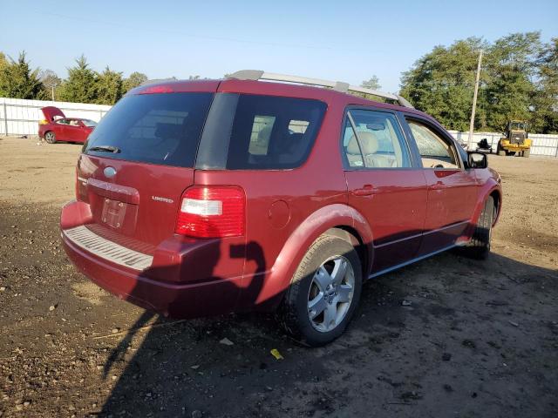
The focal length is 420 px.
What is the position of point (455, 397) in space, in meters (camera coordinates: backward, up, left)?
(-2.51, -1.13, -1.05)

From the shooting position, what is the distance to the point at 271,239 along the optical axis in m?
2.55

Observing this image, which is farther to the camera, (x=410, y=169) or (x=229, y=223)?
(x=410, y=169)

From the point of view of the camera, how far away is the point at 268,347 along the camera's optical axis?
9.78 ft

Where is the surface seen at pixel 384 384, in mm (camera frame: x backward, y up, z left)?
(-2613, -1092, -653)

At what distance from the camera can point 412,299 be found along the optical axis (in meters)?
3.94

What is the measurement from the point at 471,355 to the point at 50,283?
3621mm

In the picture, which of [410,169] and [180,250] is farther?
[410,169]

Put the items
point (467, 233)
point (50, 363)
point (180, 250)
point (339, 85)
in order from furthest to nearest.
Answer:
point (467, 233) > point (339, 85) > point (50, 363) > point (180, 250)

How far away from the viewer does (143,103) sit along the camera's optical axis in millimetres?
2963

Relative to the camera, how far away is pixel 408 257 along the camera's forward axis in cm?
387

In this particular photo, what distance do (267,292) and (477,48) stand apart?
62.4 metres

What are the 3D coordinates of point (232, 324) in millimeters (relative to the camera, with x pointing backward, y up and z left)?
(-3285, -902, 364)

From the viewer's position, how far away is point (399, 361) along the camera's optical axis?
2873 mm

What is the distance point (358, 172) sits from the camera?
3.15m

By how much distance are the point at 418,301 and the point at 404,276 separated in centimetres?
67

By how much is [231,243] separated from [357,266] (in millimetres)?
1202

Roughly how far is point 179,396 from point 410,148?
278 centimetres

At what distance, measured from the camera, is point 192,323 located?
3.28m

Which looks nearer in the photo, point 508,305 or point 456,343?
point 456,343

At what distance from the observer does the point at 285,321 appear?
281 centimetres

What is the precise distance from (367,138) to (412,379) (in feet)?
5.96

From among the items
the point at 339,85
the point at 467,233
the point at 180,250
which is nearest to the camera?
the point at 180,250
